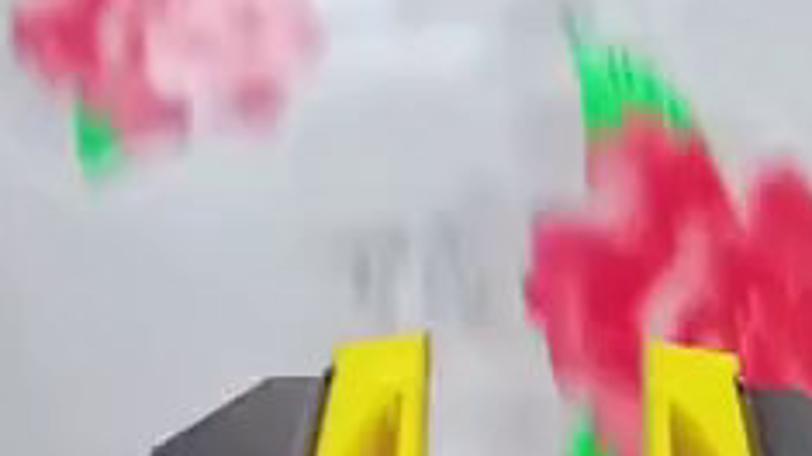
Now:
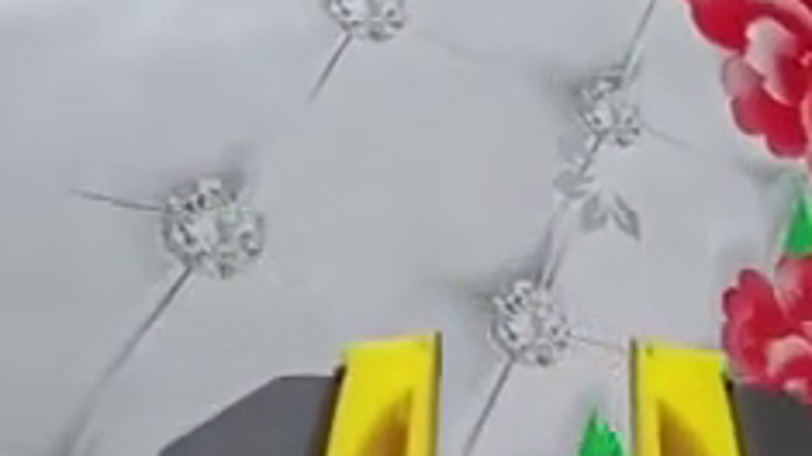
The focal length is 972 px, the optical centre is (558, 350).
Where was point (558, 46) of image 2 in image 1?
out of view
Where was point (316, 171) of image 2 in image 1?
out of view
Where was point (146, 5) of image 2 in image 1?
out of view
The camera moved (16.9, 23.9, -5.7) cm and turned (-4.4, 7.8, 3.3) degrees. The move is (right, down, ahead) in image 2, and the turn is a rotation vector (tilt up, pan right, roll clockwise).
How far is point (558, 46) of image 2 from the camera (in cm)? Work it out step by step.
Same point in image 1: out of view, so can't triangulate
Depth by eye ≈ 38.4 cm
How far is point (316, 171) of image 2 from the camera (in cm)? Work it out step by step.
Same point in image 1: out of view, so can't triangulate
Depth by eye ≈ 30.3 cm
